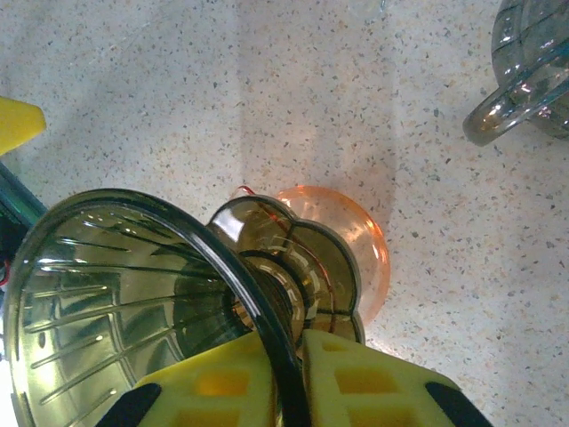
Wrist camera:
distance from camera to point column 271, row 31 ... 24 centimetres.
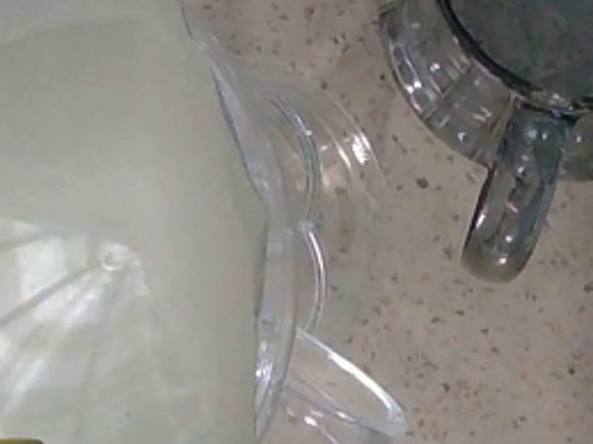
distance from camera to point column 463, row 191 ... 29 centimetres.
